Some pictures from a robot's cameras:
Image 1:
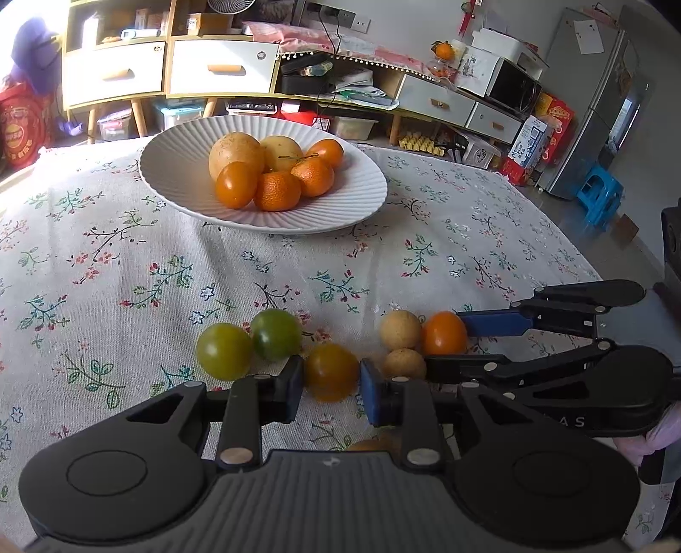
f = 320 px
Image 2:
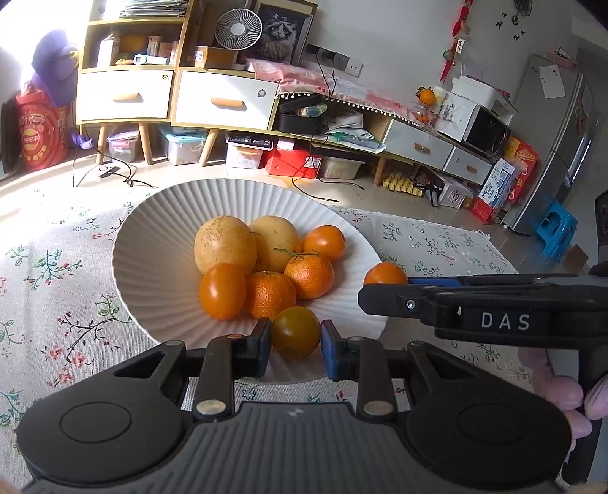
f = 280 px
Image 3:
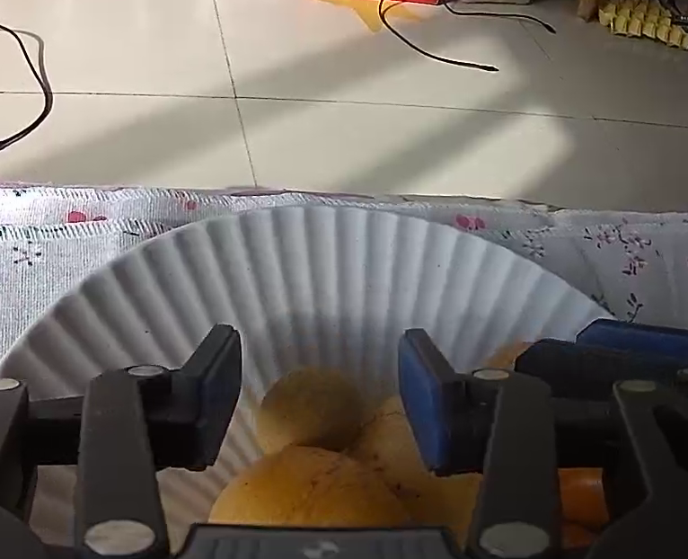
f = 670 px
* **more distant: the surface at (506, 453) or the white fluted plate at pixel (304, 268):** white fluted plate at pixel (304, 268)
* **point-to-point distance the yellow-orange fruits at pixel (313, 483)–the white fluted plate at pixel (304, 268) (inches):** 2.8
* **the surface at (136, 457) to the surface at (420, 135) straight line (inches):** 31.7
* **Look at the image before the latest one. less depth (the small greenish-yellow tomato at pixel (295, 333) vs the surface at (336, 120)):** small greenish-yellow tomato at pixel (295, 333)
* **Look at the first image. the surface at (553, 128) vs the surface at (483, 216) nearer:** surface at (483, 216)
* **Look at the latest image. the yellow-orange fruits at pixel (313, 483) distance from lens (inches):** 5.2
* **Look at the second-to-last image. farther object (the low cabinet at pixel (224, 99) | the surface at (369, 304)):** low cabinet at pixel (224, 99)
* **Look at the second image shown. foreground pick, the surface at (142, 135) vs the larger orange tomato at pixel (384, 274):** larger orange tomato at pixel (384, 274)
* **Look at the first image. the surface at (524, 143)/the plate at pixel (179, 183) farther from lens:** surface at (524, 143)
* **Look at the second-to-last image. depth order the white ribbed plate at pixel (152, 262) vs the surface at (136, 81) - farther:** surface at (136, 81)
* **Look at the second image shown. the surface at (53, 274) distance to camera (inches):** 6.5
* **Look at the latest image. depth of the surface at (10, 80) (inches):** 27.5
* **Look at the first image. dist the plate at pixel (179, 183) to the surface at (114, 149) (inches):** 6.4
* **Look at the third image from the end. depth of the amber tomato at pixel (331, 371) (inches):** 5.4
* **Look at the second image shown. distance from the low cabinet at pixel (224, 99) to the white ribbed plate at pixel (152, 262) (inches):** 36.0
